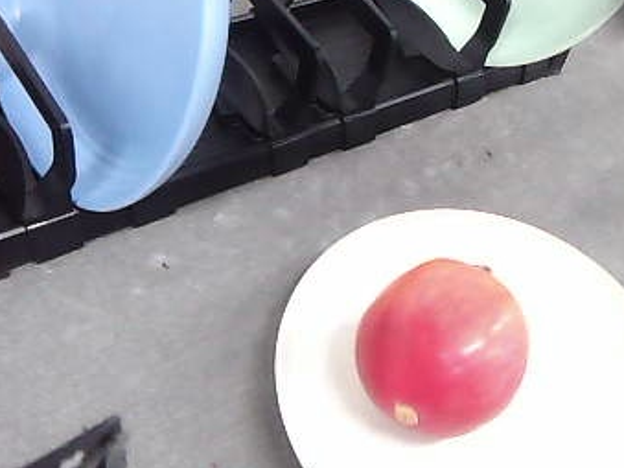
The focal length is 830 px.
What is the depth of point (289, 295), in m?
0.441
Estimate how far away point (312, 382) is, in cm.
40.2
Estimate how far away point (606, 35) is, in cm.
65.2
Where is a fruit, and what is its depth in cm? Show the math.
Pixel: (444, 334)
Endpoints: (384, 410), (506, 287)
Size in the image = sqrt((506 - 384)^2 + (410 - 287)^2) = 173 px
Actual size: about 7.9 cm
Depth = focal length * actual size / size in the image = 830 * 7.9 / 173 = 37.9 cm
